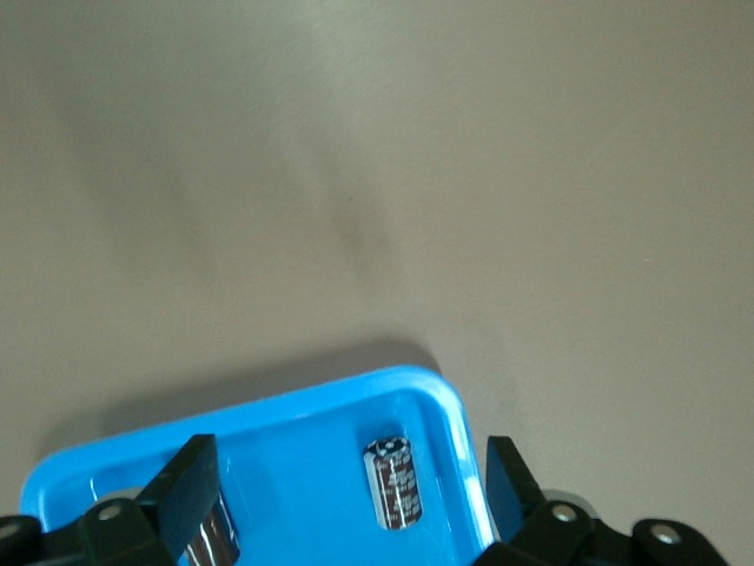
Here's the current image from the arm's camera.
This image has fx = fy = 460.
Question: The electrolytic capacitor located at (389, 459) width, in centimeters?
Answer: 2.7

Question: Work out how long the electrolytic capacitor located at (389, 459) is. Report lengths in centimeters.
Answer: 5.1

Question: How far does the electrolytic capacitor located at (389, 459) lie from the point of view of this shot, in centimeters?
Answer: 26.7

